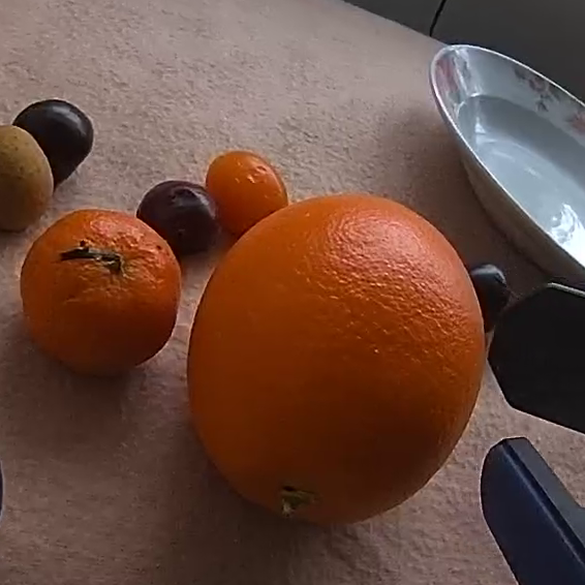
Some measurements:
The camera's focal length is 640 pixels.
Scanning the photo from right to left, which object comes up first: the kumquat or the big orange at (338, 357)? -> The big orange
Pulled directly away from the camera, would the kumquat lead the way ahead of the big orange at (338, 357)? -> Yes
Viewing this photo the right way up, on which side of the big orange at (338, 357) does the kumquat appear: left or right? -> Left
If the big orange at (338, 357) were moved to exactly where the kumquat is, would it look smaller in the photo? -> Yes
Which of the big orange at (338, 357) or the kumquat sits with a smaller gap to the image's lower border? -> The big orange
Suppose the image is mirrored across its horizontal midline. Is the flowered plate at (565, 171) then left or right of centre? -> Right
